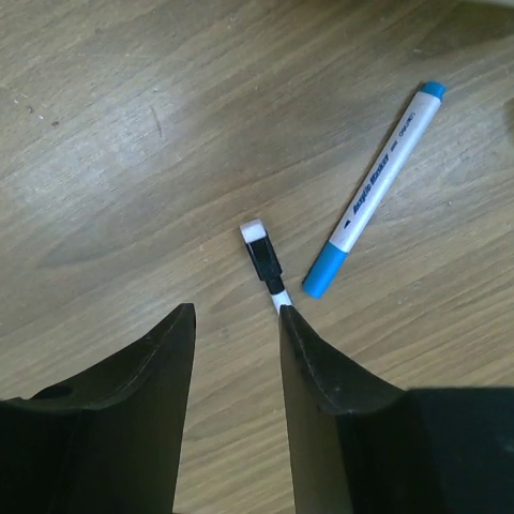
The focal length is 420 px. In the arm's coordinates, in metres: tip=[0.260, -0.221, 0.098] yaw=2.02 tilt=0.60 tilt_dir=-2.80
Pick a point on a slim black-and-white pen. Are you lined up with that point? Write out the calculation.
Slim black-and-white pen: pixel (261, 255)
Where the gripper would land, going straight down: (231, 255)
Offset right in the image ≈ 0.016 m
Offset up in the image ≈ 0.002 m
Image right, in the arm's axes = (cos(yaw), sin(yaw)) = (cos(2.02), sin(2.02)) = (-0.434, 0.901)
Image up, in the arm's axes = (-sin(yaw), cos(yaw)) = (-0.901, -0.434)
Move = offset right * image right + offset up * image up = 0.016 * (-0.434, 0.901) + 0.002 * (-0.901, -0.434) = (-0.009, 0.014) m
Target = tip + move = (0.260, -0.221) + (-0.009, 0.014) = (0.251, -0.207) m
Length of the move = sqrt((-0.009)^2 + 0.014^2) = 0.017 m
Lined up (within 0.02 m)? 0.017 < 0.02, so yes
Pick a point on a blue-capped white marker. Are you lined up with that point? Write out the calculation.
Blue-capped white marker: pixel (375, 193)
Where the gripper would land, going straight down: (231, 255)
Offset right in the image ≈ 0.073 m
Offset up in the image ≈ 0.035 m
Image right, in the arm's axes = (cos(yaw), sin(yaw)) = (cos(2.02), sin(2.02)) = (-0.434, 0.901)
Image up, in the arm's axes = (-sin(yaw), cos(yaw)) = (-0.901, -0.434)
Move = offset right * image right + offset up * image up = 0.073 * (-0.434, 0.901) + 0.035 * (-0.901, -0.434) = (-0.063, 0.051) m
Target = tip + move = (0.260, -0.221) + (-0.063, 0.051) = (0.197, -0.170) m
Length of the move = sqrt((-0.063)^2 + 0.051^2) = 0.081 m
Lined up (within 0.02 m)? 0.081 >= 0.02, so no
